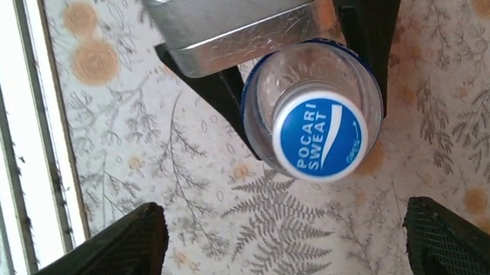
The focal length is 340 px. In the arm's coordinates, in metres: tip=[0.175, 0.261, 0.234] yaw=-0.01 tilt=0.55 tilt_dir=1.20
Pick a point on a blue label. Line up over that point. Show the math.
Blue label: at (319, 130)
Where the gripper would land: (234, 148)
Gap right in the picture ≈ 0.011 m
Gap up in the picture ≈ 0.024 m
Picture right, in the arm's axes = (cos(yaw), sin(yaw)) = (cos(-0.01), sin(-0.01)) = (1.000, -0.010)
Picture up, in the arm's axes = (-sin(yaw), cos(yaw)) = (0.010, 1.000)
Move = gap right · picture right + gap up · picture up = 0.011 · (1.000, -0.010) + 0.024 · (0.010, 1.000) = (0.011, 0.024) m
New position = tip + move = (0.175, 0.261) + (0.011, 0.024) = (0.186, 0.285) m
Distance to move = √(0.011² + 0.024²) = 0.026 m
Lined up before the move (within 0.02 m)? 0.026 ≥ 0.02, so no
